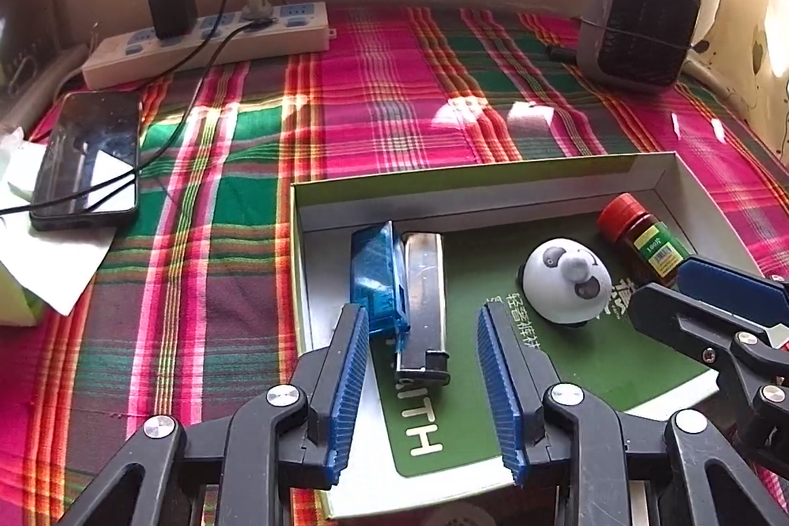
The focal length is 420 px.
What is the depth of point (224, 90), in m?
0.313
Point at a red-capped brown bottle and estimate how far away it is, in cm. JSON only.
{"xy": [642, 237], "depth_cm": 20.0}
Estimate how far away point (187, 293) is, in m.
0.185
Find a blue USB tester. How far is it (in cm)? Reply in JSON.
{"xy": [377, 283], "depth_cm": 17.8}
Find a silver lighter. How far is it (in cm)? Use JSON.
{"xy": [425, 303], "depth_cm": 18.4}
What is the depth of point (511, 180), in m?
0.224
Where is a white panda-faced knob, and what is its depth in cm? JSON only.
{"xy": [567, 283], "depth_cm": 18.8}
